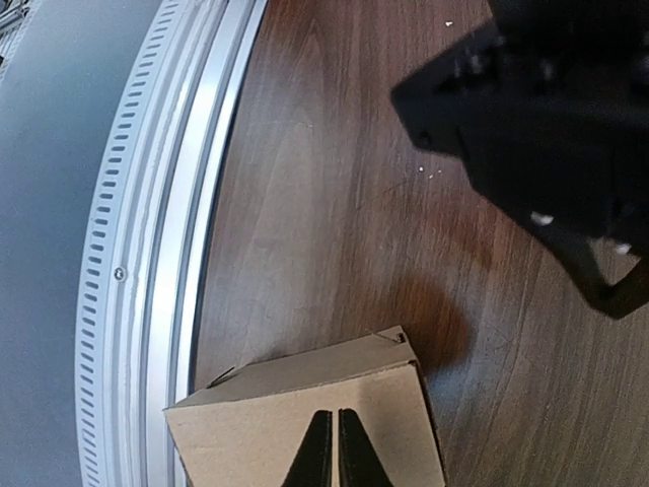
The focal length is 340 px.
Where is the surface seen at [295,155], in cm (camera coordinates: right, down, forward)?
(-2.4, -6.0, 23.8)

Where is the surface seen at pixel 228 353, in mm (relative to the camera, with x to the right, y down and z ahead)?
(-71, 79, 227)

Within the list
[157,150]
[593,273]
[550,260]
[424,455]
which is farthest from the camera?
[157,150]

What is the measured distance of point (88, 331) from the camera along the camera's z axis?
0.24m

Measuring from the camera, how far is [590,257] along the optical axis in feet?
0.28

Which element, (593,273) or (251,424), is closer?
(593,273)

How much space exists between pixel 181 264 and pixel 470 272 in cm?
20.4

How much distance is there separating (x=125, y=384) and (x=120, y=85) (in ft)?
0.90

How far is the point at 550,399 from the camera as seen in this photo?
0.632 ft

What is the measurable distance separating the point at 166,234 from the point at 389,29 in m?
0.24

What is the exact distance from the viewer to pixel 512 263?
0.692 ft

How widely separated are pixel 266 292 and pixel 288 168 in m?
0.09

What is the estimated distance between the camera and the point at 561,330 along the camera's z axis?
0.20 meters

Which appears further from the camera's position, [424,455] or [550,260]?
[550,260]

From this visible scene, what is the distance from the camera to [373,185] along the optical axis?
0.749 ft

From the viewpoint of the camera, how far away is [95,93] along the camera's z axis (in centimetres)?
27.5

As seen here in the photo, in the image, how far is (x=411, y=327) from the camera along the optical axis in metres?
0.21

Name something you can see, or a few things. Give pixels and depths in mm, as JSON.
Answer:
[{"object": "slotted metal rail", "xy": [152, 203], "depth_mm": 248}, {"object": "box", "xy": [264, 431], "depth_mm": 116}]
